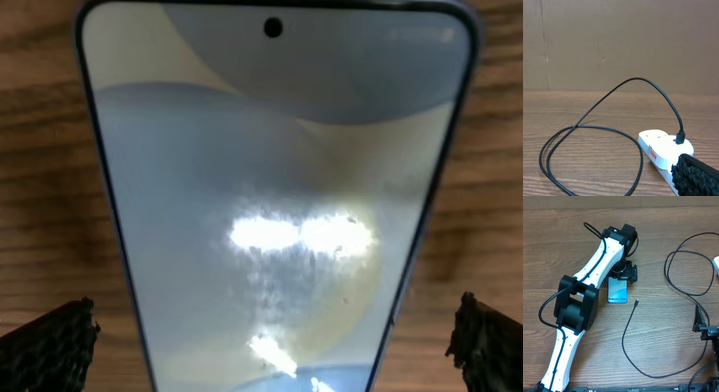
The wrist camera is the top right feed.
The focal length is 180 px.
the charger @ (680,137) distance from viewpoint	30.8 centimeters.
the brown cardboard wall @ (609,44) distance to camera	56.7 centimeters.
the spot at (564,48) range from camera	55.6 centimeters.
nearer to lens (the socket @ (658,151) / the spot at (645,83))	The socket @ (658,151).
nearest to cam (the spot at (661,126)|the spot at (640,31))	The spot at (661,126).
